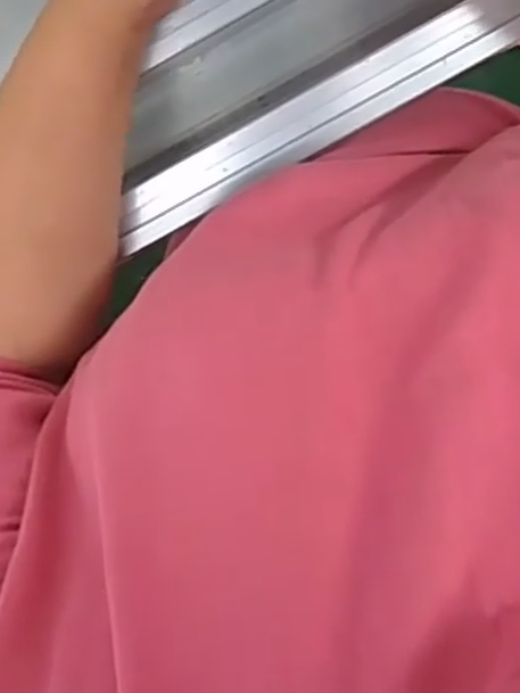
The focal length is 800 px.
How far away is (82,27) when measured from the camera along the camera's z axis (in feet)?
0.967

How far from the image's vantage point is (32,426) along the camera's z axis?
300mm

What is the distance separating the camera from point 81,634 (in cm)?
22.2

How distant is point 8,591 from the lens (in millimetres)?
229

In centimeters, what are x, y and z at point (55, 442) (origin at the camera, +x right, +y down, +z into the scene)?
(-7.2, 3.1, 29.1)

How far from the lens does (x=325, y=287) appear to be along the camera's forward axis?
0.266 metres

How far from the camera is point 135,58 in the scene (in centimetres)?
31.5

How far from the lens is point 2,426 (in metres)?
0.296

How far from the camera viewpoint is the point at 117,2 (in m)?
0.292

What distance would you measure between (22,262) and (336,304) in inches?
5.38

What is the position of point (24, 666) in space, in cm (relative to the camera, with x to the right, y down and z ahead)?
(-5.8, 7.5, 21.4)

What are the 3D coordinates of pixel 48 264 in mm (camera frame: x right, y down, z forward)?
(-87, -35, 327)

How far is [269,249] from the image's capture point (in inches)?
11.50
